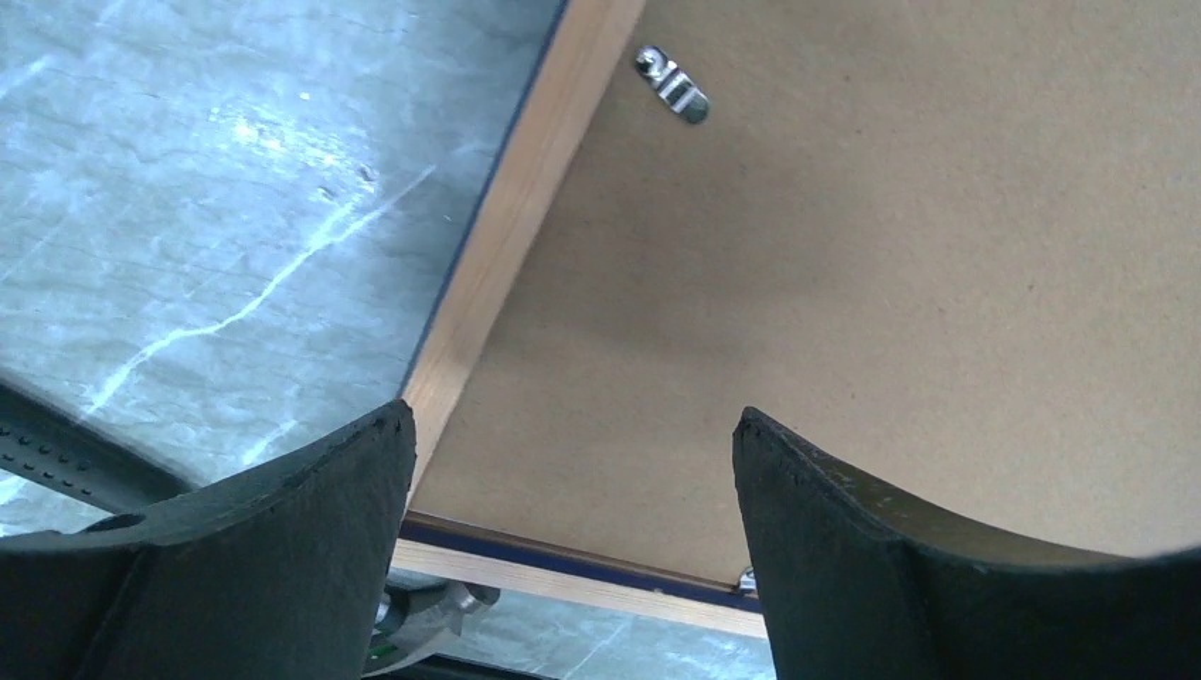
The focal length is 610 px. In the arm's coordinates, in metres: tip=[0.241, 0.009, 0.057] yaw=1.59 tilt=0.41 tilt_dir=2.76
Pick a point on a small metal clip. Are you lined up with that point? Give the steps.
Small metal clip: at (669, 81)
Going straight down, the gripper lands at: (554, 321)
Error right in the picture ≈ 0.031 m
Error up in the picture ≈ 0.070 m
Picture right, in the arm's axes = (cos(yaw), sin(yaw)) = (cos(1.59), sin(1.59)) = (-0.019, 1.000)
Picture up, in the arm's axes = (-sin(yaw), cos(yaw)) = (-1.000, -0.019)
Move = error right × picture right + error up × picture up = 0.031 × (-0.019, 1.000) + 0.070 × (-1.000, -0.019) = (-0.071, 0.030) m
Goal = tip + move = (0.241, 0.009) + (-0.071, 0.030) = (0.170, 0.039) m
Distance to move = √((-0.071)² + 0.030²) = 0.077 m
Lined up (within 0.02 m)? 0.077 ≥ 0.02, so no
